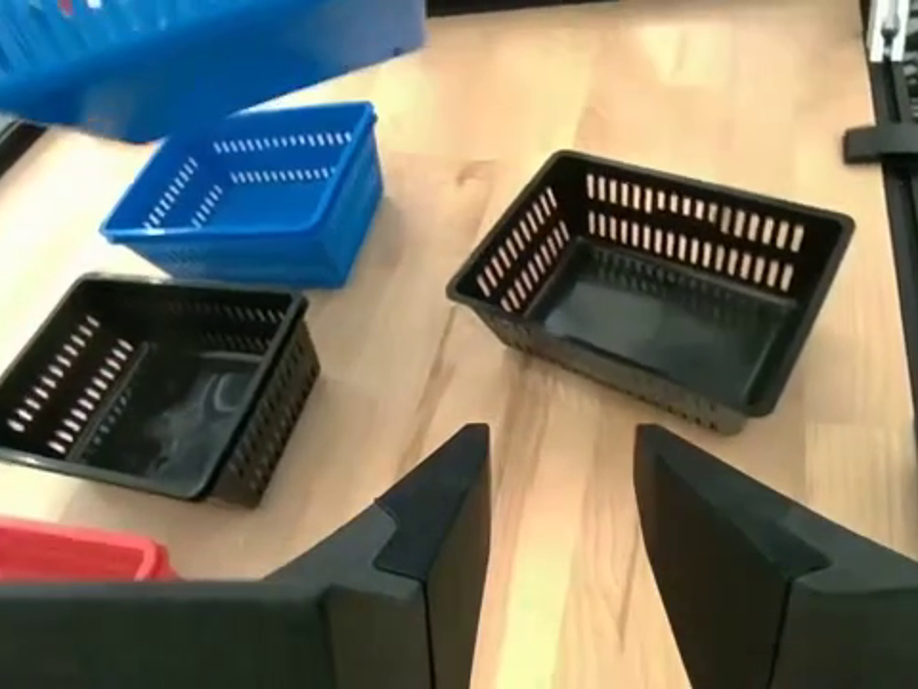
> In this image, how far are the gripper's fingertips from the black basket at [647, 276]? Use mm. Digits only.
250
> how much do we shift the wrist sideways to center the fingers on the top blue basket at [129, 69]
Use mm.
left: 117
> How much more must the gripper move forward for its fingers to be level with the top blue basket at [129, 69]? Use mm. Digits only.
93
